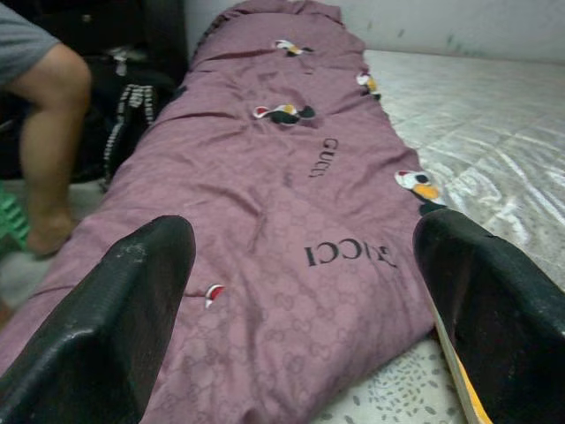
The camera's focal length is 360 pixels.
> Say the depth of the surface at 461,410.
From where the picture was taken, the surface at 461,410 is about 0.288 metres away.
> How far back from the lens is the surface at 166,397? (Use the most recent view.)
The surface at 166,397 appears at a camera distance of 0.223 metres.
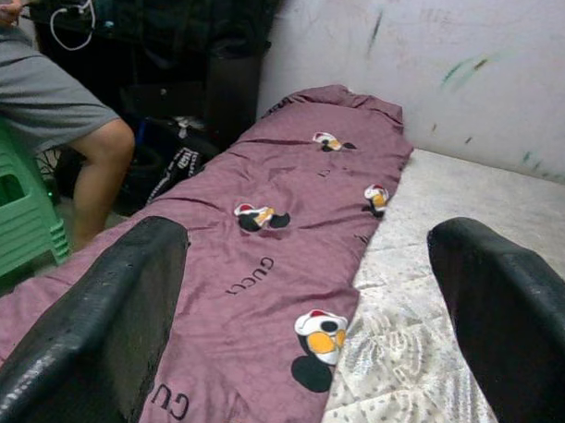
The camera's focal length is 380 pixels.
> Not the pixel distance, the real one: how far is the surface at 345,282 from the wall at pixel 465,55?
A string stretched from the surface at 345,282 to the wall at pixel 465,55 would measure 0.948 metres.
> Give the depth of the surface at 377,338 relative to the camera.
The depth of the surface at 377,338 is 0.585 metres.
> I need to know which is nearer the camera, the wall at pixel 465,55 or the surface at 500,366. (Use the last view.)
For the wall at pixel 465,55 versus the surface at 500,366, closer to the camera is the surface at 500,366.
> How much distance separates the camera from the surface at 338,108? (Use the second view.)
The camera sees the surface at 338,108 at a depth of 1.287 metres.
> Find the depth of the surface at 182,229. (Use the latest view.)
Looking through the camera, the surface at 182,229 is about 0.096 metres away.
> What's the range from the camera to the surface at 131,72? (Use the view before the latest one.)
The surface at 131,72 is at a depth of 1.057 metres.
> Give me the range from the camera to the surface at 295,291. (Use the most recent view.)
The camera sees the surface at 295,291 at a depth of 0.606 metres.
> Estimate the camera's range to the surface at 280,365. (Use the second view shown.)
The camera is separated from the surface at 280,365 by 0.496 metres.
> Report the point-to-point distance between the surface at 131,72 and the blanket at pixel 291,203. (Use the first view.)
A straight line from the surface at 131,72 to the blanket at pixel 291,203 would be 0.908 metres long.
